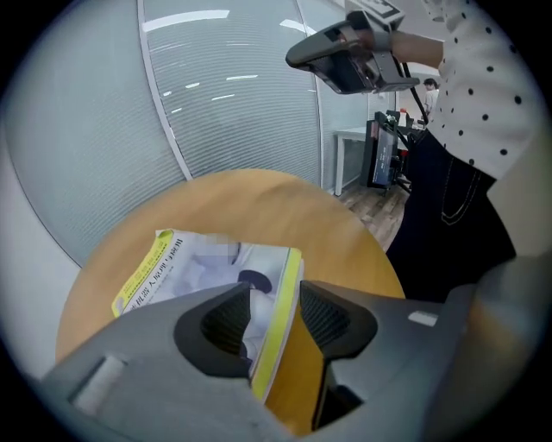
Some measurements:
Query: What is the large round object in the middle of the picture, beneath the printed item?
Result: It is a table with a wood-coloured top.
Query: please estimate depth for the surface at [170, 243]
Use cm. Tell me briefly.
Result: The estimated depth of the surface at [170, 243] from the camera is 18.7 cm.
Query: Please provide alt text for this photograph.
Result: A wide-angle view from a gripper facing a printed item on a round table, with a person standing to the right in an office.
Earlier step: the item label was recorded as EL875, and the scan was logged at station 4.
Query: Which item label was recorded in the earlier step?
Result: EL875
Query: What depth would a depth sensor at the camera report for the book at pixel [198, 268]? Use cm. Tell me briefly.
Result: Measured from the camera, the book at pixel [198, 268] is 15.5 cm away.
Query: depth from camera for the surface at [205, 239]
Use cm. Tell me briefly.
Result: From where the picture was taken, the surface at [205, 239] is about 18.9 cm away.
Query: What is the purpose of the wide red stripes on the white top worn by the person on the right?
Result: The white top does not have red stripes; it is patterned with dark polka dots.
